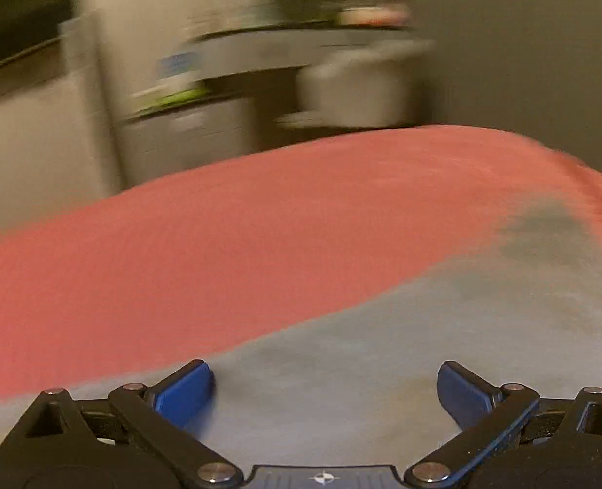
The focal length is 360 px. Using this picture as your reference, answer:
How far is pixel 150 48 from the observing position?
128.7cm

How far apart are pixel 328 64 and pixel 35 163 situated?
52.41 inches

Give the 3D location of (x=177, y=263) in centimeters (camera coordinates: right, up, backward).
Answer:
(-8.1, -1.1, -23.1)

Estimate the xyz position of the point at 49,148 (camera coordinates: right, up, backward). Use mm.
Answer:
(-1147, 467, -1338)

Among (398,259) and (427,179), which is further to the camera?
(427,179)

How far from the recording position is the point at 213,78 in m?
1.211

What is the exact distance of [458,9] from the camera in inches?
41.13

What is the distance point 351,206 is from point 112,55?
148.0 cm

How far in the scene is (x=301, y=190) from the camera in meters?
0.321

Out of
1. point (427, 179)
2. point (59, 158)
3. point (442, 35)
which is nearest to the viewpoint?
point (427, 179)

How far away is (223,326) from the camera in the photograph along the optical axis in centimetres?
17.2

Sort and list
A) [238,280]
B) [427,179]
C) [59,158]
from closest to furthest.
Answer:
[238,280]
[427,179]
[59,158]

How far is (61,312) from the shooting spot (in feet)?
0.643

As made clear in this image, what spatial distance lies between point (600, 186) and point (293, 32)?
1.188 m

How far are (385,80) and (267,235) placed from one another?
1064 millimetres

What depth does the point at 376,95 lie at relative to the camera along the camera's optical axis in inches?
44.93

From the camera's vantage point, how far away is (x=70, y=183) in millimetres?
1445

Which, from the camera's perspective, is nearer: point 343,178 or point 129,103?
point 343,178

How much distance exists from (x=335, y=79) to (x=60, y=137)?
1.220 meters

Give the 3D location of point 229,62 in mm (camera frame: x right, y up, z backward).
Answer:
(-257, 641, -1151)

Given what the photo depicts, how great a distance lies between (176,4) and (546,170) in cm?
153.7

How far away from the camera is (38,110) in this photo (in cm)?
124.7

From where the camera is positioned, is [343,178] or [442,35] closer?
[343,178]
